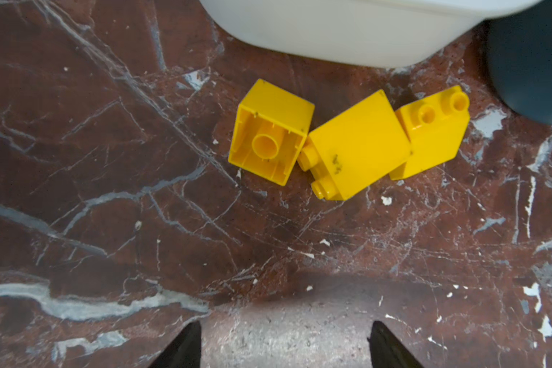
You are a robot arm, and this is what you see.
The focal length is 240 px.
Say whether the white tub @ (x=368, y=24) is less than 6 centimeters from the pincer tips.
Nope
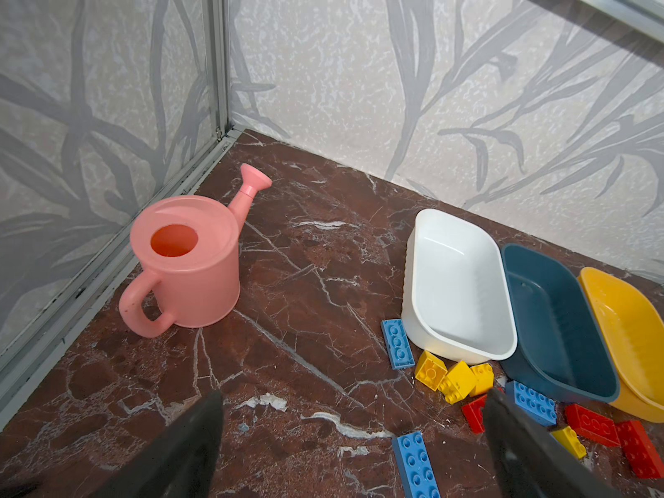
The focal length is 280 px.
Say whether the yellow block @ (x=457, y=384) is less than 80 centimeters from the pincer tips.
Yep
